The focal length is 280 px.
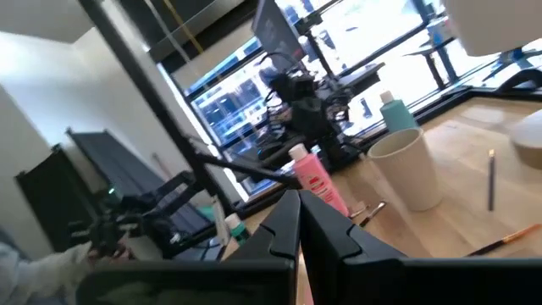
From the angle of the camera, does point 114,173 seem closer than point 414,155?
No

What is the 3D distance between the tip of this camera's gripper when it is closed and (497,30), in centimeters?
33.9

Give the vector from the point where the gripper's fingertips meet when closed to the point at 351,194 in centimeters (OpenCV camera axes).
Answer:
(15.0, 7.1, 47.9)

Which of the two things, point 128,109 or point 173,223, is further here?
point 128,109

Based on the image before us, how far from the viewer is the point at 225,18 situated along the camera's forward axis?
3.55 metres

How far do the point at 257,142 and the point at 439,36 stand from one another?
1686 millimetres

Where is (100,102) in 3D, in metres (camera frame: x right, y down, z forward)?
(-2.162, -0.621, 3.337)

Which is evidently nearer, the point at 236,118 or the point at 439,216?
the point at 439,216

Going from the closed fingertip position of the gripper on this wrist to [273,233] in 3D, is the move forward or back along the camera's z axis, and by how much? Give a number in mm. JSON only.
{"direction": "back", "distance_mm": 41}

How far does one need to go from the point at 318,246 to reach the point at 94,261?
0.83 m

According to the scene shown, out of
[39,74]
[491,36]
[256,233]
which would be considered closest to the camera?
[256,233]

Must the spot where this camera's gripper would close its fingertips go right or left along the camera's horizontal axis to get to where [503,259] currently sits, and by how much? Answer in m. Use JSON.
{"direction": "right", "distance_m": 0.019}

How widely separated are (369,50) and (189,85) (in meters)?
2.46

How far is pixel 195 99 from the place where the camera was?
3.84 meters

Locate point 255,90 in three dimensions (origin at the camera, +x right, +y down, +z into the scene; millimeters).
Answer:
(-291, -853, 3751)

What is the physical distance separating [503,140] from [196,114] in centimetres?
377.5

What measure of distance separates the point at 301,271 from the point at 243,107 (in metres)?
3.51

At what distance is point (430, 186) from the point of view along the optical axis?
39.9cm

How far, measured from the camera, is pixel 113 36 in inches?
27.93

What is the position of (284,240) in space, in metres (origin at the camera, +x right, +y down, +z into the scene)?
(0.002, 0.021, 0.065)

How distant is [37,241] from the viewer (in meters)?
2.37

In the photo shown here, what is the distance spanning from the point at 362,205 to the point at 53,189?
9.474 feet

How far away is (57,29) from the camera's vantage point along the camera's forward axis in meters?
3.04

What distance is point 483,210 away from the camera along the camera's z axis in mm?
350

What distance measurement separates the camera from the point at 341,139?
792 mm

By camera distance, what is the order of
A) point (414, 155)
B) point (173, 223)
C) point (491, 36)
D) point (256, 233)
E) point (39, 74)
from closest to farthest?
1. point (256, 233)
2. point (491, 36)
3. point (414, 155)
4. point (173, 223)
5. point (39, 74)

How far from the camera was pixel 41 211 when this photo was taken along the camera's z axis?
2415 mm
